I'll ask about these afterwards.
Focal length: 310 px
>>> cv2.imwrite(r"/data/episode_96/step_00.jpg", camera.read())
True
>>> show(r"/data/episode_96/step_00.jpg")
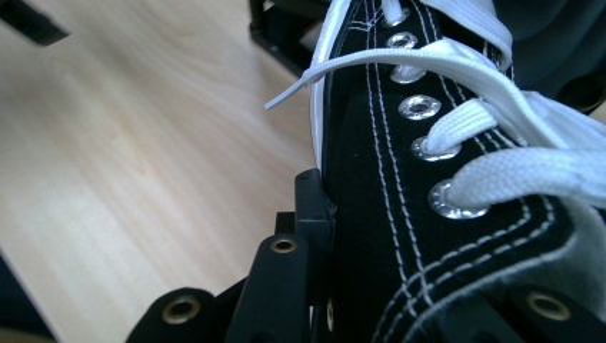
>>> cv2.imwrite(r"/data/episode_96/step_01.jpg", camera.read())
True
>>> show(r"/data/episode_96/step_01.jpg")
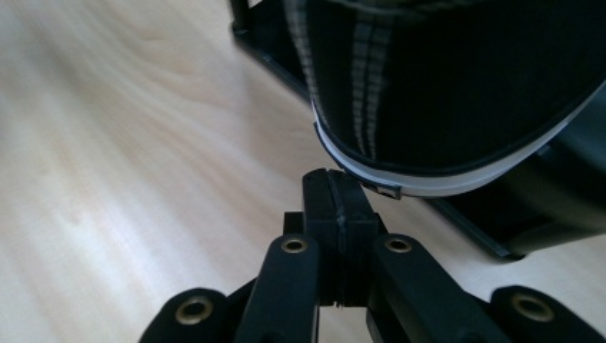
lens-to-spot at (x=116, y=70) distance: 0.256 m
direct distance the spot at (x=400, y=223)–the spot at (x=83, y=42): 0.302 m
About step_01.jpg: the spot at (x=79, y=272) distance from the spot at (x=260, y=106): 0.165 m
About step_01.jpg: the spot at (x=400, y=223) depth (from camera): 0.205 m
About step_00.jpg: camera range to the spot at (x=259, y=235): 0.268 m
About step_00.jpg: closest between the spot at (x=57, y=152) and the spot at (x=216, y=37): the spot at (x=57, y=152)
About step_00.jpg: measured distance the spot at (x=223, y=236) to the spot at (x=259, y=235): 0.031 m
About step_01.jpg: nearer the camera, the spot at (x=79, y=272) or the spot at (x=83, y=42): the spot at (x=79, y=272)
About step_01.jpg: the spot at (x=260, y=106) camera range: 0.241 m
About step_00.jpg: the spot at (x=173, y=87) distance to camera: 0.318 m
